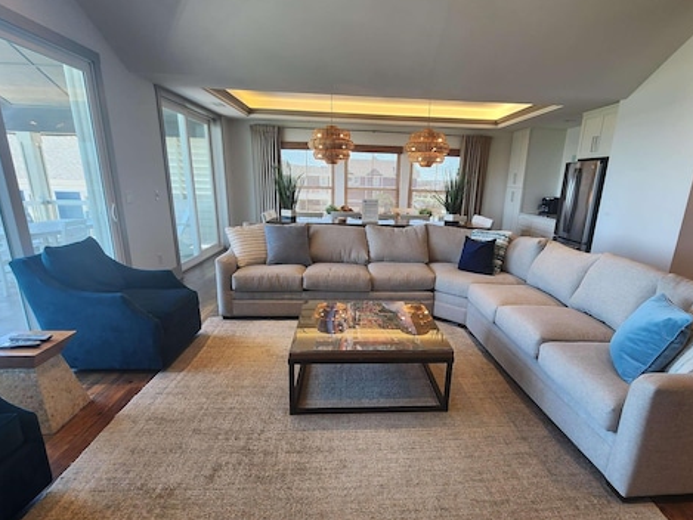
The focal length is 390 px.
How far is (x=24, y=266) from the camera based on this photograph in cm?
265

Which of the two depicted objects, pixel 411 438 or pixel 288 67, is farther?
pixel 288 67

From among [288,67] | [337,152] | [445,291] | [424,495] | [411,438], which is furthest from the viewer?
[337,152]

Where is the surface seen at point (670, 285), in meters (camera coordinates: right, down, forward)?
(1.93, 0.16, 2.15)

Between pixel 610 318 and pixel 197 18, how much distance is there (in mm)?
4201

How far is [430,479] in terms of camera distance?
68.9 inches

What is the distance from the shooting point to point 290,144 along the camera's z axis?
862 cm

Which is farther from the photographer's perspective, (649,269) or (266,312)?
(266,312)

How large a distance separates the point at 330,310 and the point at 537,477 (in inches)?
69.7

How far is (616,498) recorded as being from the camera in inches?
63.2

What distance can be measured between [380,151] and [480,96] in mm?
3882

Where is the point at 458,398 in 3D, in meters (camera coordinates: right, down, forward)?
(0.75, 0.92, 2.44)

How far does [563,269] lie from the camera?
3101 mm

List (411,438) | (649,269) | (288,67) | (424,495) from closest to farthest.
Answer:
(424,495) < (411,438) < (649,269) < (288,67)

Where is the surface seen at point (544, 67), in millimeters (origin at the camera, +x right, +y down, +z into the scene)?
(2129, -2029, 4190)

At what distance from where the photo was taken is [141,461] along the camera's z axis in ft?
6.31

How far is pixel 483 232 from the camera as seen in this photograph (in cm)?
418

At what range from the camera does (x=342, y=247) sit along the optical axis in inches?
170

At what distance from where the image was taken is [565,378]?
1.92 m

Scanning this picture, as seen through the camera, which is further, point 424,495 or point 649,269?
point 649,269

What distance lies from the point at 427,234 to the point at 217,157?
5161mm

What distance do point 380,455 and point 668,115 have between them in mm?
4416

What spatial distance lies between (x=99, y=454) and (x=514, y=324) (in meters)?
2.53
